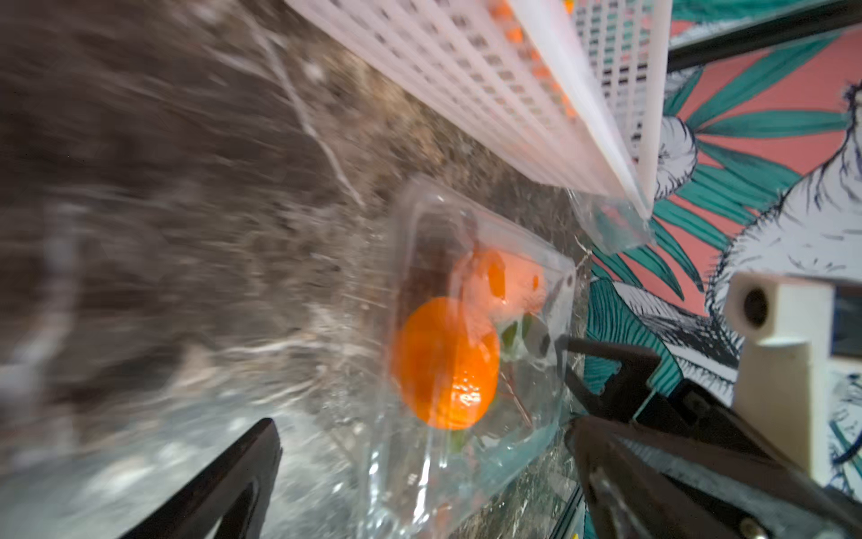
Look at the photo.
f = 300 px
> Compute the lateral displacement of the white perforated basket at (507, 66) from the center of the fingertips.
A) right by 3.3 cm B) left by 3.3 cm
A)
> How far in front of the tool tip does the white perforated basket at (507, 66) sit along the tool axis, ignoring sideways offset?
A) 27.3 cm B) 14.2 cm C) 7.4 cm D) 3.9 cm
C)
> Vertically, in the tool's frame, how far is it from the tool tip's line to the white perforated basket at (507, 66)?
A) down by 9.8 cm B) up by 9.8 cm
B)
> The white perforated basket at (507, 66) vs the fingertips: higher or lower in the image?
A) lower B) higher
B)
